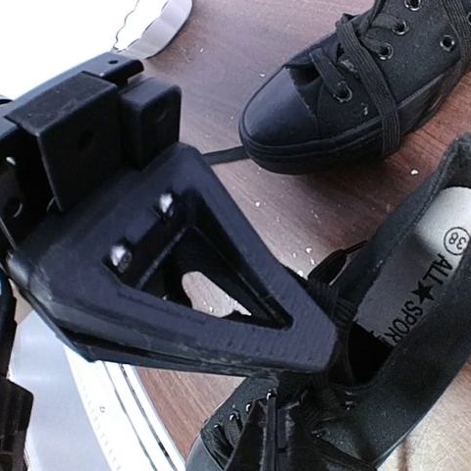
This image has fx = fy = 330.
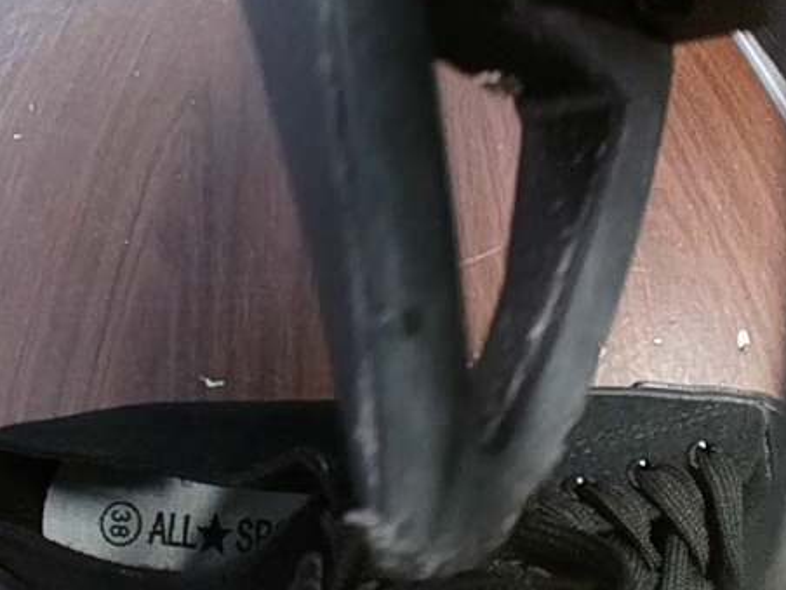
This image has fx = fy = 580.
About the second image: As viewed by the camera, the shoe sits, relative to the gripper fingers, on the left.
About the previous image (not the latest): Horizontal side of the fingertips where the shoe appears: right
